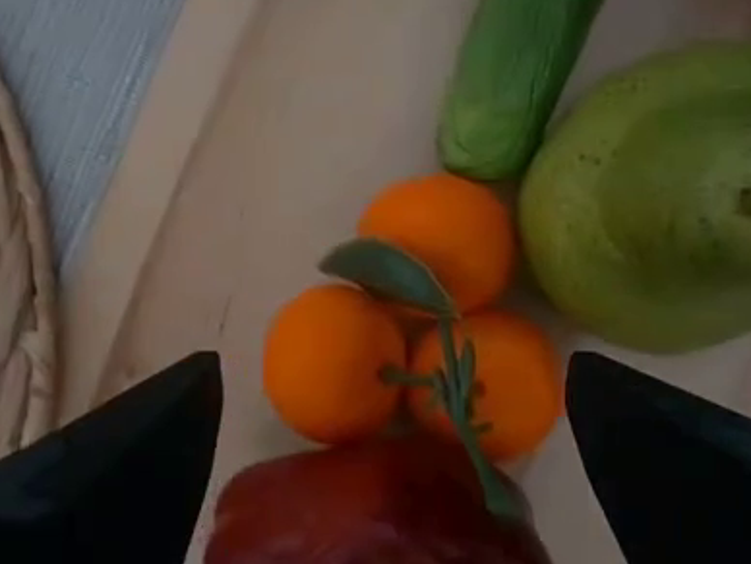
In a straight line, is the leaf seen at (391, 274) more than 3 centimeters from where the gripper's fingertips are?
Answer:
Yes.
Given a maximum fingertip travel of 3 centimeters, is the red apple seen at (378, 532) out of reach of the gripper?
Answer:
Yes.
